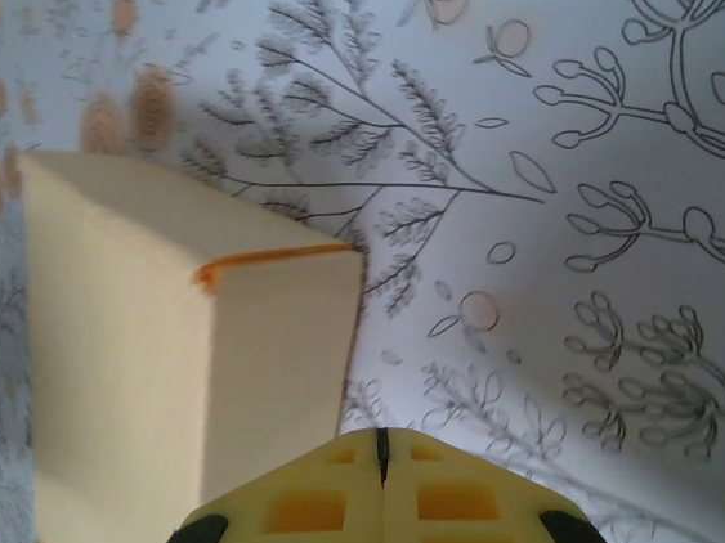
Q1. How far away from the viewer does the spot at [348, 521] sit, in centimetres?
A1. 6.2 centimetres

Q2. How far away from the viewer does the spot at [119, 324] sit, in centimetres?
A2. 12.2 centimetres

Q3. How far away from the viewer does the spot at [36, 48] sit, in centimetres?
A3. 23.2 centimetres

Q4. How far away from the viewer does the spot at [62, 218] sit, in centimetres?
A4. 13.4 centimetres

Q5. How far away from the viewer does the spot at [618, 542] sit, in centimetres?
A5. 9.5 centimetres

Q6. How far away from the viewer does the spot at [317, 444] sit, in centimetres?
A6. 13.5 centimetres

